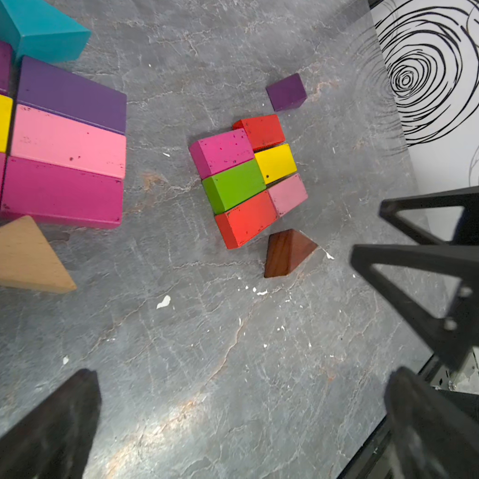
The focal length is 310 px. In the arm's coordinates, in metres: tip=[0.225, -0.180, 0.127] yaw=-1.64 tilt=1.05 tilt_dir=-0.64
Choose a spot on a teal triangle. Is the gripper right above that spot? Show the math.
Teal triangle: pixel (25, 21)
Where the gripper would land: (98, 356)
Offset right in the picture ≈ -0.072 m
Offset up in the picture ≈ 0.158 m
Picture right, in the arm's axes = (cos(yaw), sin(yaw)) = (cos(-1.64), sin(-1.64)) = (-0.069, -0.998)
Picture up, in the arm's axes = (-sin(yaw), cos(yaw)) = (0.998, -0.069)
Move = offset right * picture right + offset up * picture up = -0.072 * (-0.069, -0.998) + 0.158 * (0.998, -0.069) = (0.163, 0.061) m
Target = tip + move = (0.225, -0.180) + (0.163, 0.061) = (0.388, -0.119) m
Length of the move = sqrt(0.163^2 + 0.061^2) = 0.174 m
Lined up (within 0.02 m)? 0.174 >= 0.02, so no
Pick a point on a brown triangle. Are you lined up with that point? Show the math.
Brown triangle: pixel (291, 246)
Where the gripper would land: (98, 356)
Offset right in the picture ≈ 0.144 m
Offset up in the picture ≈ 0.077 m
Picture right, in the arm's axes = (cos(yaw), sin(yaw)) = (cos(-1.64), sin(-1.64)) = (-0.069, -0.998)
Picture up, in the arm's axes = (-sin(yaw), cos(yaw)) = (0.998, -0.069)
Move = offset right * picture right + offset up * picture up = 0.144 * (-0.069, -0.998) + 0.077 * (0.998, -0.069) = (0.067, -0.149) m
Target = tip + move = (0.225, -0.180) + (0.067, -0.149) = (0.292, -0.329) m
Length of the move = sqrt(0.067^2 + (-0.149)^2) = 0.163 m
Lined up (within 0.02 m)? 0.163 >= 0.02, so no
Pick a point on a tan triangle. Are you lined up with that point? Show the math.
Tan triangle: pixel (10, 258)
Where the gripper would land: (98, 356)
Offset right in the picture ≈ -0.055 m
Offset up in the picture ≈ 0.042 m
Picture right, in the arm's axes = (cos(yaw), sin(yaw)) = (cos(-1.64), sin(-1.64)) = (-0.069, -0.998)
Picture up, in the arm's axes = (-sin(yaw), cos(yaw)) = (0.998, -0.069)
Move = offset right * picture right + offset up * picture up = -0.055 * (-0.069, -0.998) + 0.042 * (0.998, -0.069) = (0.046, 0.052) m
Target = tip + move = (0.225, -0.180) + (0.046, 0.052) = (0.271, -0.128) m
Length of the move = sqrt(0.046^2 + 0.052^2) = 0.069 m
Lined up (within 0.02 m)? 0.069 >= 0.02, so no
